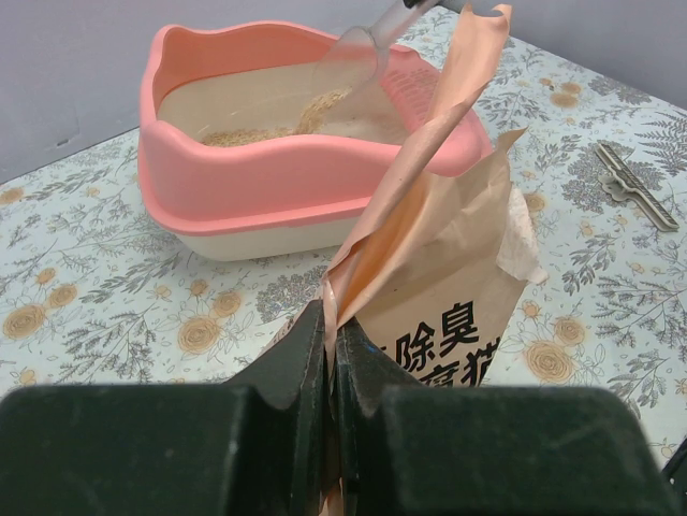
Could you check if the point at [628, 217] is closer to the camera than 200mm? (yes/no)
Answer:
No
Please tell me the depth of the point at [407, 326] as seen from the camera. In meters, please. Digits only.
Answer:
0.169
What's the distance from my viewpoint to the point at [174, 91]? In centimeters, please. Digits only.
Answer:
51.2
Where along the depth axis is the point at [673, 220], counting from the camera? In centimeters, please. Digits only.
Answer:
46.9
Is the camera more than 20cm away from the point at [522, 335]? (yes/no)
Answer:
Yes
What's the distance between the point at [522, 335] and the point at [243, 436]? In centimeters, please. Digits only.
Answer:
40.3
